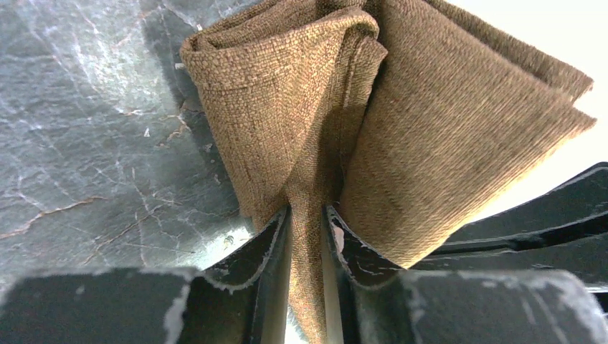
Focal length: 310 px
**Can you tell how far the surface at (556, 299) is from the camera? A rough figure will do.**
31 mm.

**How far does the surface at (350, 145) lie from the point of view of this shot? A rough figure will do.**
133 mm.

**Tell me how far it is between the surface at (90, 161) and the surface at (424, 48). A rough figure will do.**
108 mm.

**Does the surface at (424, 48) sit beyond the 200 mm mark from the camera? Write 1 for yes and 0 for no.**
0

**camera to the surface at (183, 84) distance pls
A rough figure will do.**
94 mm.

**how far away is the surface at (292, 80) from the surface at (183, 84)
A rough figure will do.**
34 mm.

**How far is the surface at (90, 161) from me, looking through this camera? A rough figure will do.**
83 mm.

